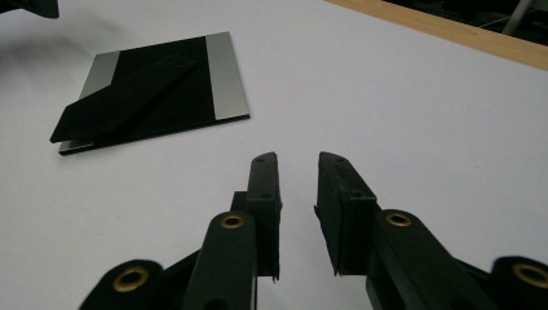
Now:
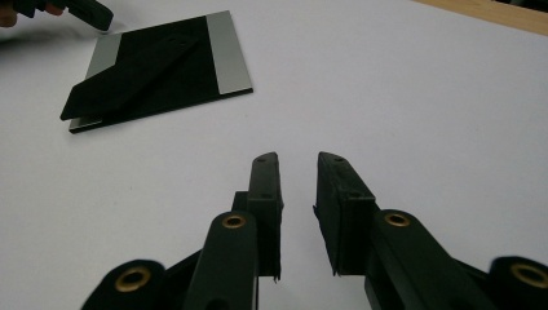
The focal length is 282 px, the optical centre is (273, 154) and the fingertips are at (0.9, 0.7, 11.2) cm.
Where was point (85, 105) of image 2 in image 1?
[78, 126]
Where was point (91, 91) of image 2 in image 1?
[84, 111]
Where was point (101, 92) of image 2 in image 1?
[94, 113]
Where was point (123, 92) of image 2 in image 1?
[117, 114]
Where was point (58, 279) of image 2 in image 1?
out of view
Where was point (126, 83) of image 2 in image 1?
[120, 104]
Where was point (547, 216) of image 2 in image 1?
out of view
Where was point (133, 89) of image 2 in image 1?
[128, 111]
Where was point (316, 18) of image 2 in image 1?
[315, 43]
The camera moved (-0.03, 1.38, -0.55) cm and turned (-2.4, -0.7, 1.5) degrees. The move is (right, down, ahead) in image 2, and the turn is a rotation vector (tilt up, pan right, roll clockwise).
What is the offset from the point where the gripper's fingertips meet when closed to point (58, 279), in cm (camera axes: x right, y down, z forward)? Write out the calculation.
Match in image 1: out of view, so can't triangulate
Depth ~ 16.0 cm
Right of the camera = (x - centre x) * depth / focal length = (58 - 273) * 16.0 / 282 = -12.2 cm
Down from the camera = (y - centre y) * depth / focal length = (279 - 154) * 16.0 / 282 = 7.1 cm
From the fingertips = (right, down, depth) - fingertips = (-12.2, 7.1, 16.0) - (0.9, 0.7, 11.2) = (-13.1, 6.4, 4.8) cm
Would the fingertips close on that exact spot? no
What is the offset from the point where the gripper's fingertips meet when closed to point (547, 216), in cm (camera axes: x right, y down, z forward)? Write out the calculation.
Match in image 1: out of view, so can't triangulate
Depth ~ 16.1 cm
Right of the camera ~ 15.8 cm
Down from the camera ~ 3.6 cm
From the fingertips = (right, down, depth) - fingertips = (15.8, 3.6, 16.1) - (0.9, 0.7, 11.2) = (14.9, 2.9, 4.9) cm
Would the fingertips close on that exact spot? no
